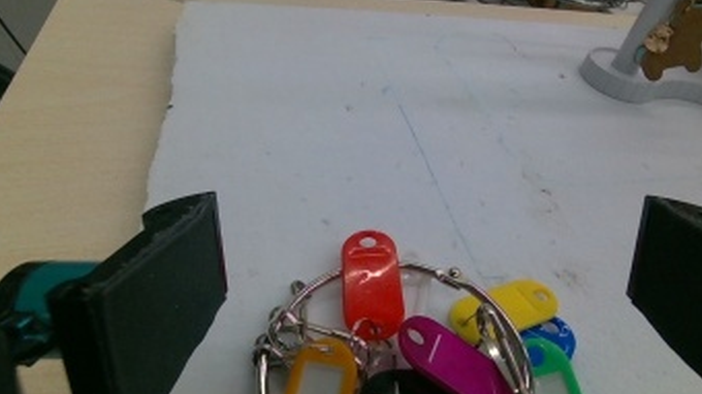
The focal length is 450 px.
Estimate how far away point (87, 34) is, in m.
0.32
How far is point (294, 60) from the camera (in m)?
0.30
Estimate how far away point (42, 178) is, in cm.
21.8
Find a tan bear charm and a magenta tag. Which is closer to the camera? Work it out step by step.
Tan bear charm: at (696, 23), depth ≈ 29.5 cm
Magenta tag: at (447, 359), depth ≈ 14.3 cm
Compare the depths: 14.3 < 29.5
Answer: magenta tag
